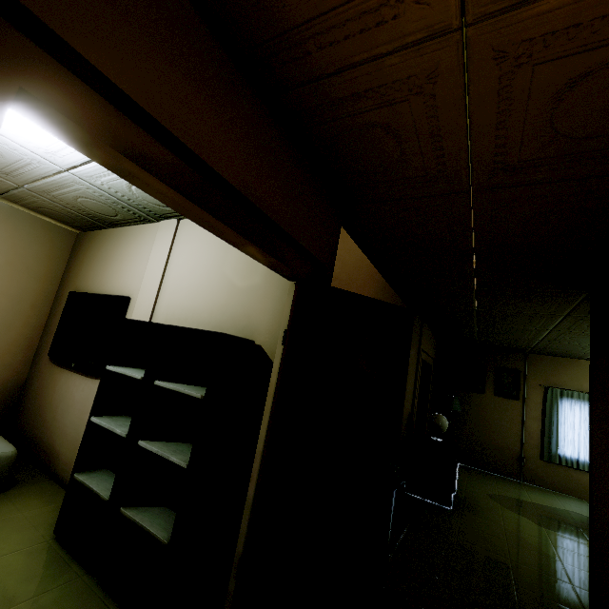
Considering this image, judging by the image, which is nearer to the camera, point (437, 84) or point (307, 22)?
point (307, 22)

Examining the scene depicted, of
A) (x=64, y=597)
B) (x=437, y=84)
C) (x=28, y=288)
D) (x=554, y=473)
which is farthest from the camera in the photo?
(x=554, y=473)

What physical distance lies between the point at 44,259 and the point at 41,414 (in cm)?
197

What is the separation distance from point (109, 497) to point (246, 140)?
2.41 meters

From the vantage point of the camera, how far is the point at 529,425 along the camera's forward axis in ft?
22.3

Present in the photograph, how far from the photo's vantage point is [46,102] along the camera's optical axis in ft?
2.61

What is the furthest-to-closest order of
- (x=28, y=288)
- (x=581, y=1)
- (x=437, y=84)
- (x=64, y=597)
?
(x=28, y=288) > (x=64, y=597) > (x=437, y=84) > (x=581, y=1)

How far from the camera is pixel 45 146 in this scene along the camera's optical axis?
2270 mm

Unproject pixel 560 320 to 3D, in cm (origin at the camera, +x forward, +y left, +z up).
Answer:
(416, -350, -21)

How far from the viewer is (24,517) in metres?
2.44

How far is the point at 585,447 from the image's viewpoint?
6234 mm

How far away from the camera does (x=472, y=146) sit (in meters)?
1.54

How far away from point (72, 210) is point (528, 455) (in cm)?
931

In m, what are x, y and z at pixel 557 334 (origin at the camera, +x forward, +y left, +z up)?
(4.92, -4.08, -0.48)

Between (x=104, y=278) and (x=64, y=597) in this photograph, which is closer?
(x=64, y=597)

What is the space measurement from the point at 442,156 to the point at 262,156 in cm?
97

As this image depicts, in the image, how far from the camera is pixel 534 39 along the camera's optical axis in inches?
41.3

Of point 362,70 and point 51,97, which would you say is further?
point 362,70

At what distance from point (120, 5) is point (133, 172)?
46 cm

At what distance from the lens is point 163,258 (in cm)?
309

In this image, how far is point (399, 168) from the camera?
180 centimetres

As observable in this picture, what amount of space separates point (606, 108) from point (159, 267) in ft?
10.8

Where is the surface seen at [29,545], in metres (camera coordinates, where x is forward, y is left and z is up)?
(2.14, 1.94, -1.70)
